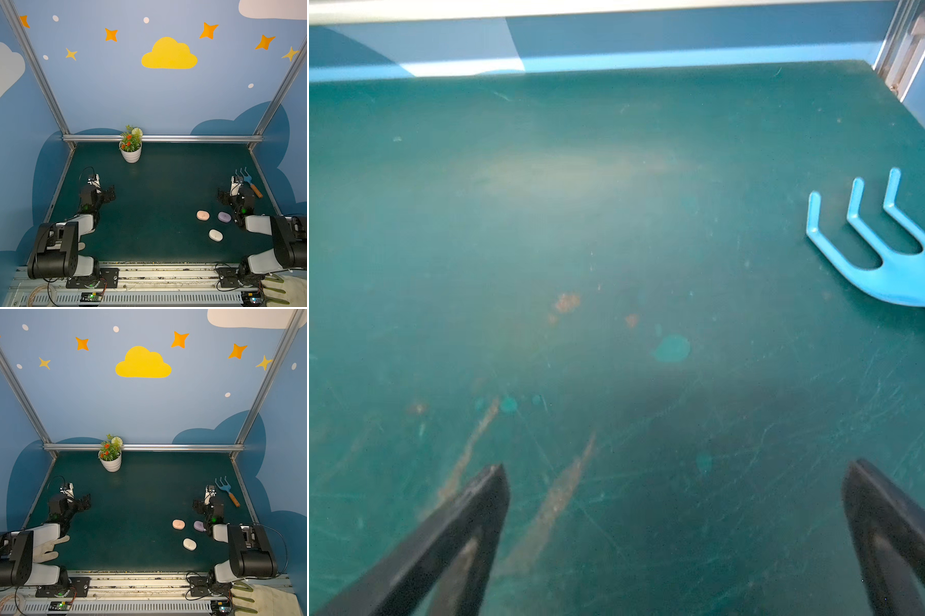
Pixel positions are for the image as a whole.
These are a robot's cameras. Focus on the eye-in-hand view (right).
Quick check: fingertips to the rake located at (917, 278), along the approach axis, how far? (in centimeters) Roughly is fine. 12
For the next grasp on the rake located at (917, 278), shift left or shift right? right
